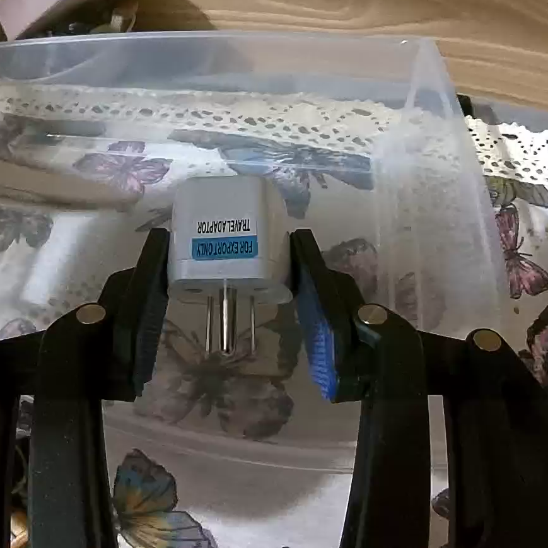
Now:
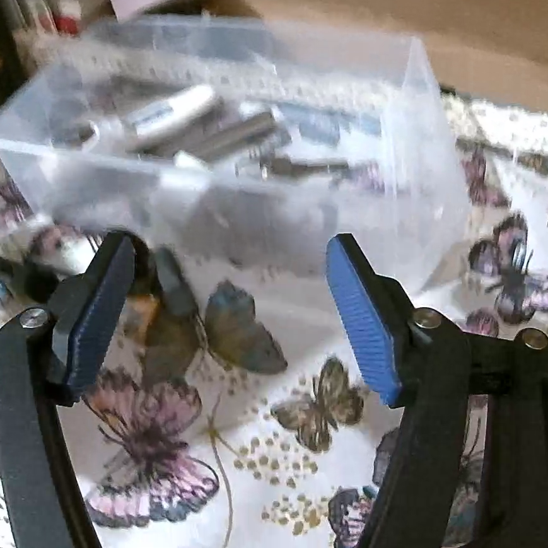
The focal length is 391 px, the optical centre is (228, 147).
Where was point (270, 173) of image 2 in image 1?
hidden
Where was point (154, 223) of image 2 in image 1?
hidden
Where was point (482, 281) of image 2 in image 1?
hidden
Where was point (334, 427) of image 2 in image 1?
out of view
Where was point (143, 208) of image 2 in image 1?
hidden
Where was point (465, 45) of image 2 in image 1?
[482, 34]
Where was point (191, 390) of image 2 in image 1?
out of view
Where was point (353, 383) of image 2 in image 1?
out of view
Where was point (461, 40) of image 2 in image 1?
[476, 27]
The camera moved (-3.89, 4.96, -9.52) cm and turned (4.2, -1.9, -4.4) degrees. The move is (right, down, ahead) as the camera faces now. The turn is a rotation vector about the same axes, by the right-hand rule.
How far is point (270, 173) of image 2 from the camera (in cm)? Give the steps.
Same point in image 1: hidden, so can't triangulate
Depth ≈ 25.8 cm
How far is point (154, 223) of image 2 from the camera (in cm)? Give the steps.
Same point in image 1: hidden, so can't triangulate
Depth ≈ 20.4 cm
